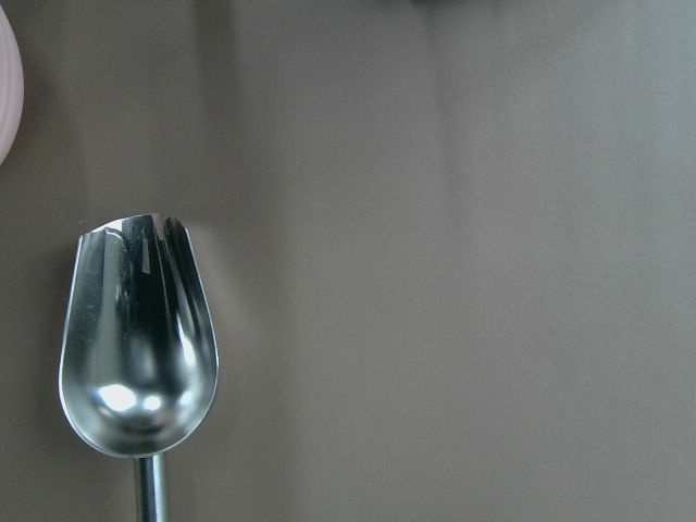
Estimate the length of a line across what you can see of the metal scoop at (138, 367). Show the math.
Real span ≈ 14.8 cm
Edge pixels: (127, 456), (159, 214)
Apparent span = √((159 − 127)² + (456 − 214)²) = 244 px
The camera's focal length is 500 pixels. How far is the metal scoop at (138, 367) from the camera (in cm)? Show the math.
Distance from the camera = focal length × real span ÷ apparent span = 500 × 14.8 ÷ 244 = 30.3 cm
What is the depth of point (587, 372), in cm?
33.1
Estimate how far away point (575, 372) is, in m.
0.332
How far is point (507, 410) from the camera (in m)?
0.334
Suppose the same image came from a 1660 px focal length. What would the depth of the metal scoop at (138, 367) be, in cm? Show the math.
Distance from the camera = focal length × real span ÷ apparent span = 1660 × 14.8 ÷ 244 = 100.7 cm
